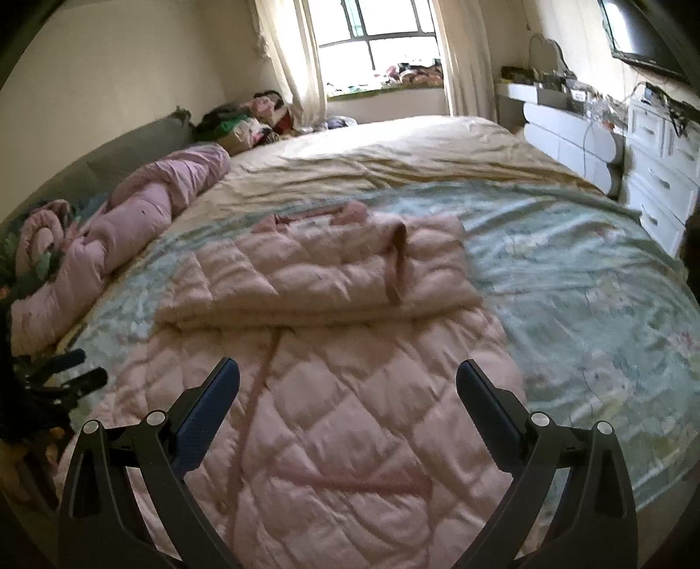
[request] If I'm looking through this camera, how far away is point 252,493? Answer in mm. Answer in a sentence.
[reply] Seen from the camera, point 252,493 lies at a depth of 180 mm.
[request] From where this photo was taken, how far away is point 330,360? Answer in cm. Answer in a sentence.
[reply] The distance from the camera to point 330,360 is 27.7 cm.
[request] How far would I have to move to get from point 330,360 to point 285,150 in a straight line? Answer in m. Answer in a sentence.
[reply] Point 285,150 lies at a distance from point 330,360 of about 1.428 m.
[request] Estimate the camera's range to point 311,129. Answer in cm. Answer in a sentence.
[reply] Point 311,129 is at a depth of 219.7 cm.
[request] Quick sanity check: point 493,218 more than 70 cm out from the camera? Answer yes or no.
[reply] no
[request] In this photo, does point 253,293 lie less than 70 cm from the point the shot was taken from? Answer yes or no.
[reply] yes
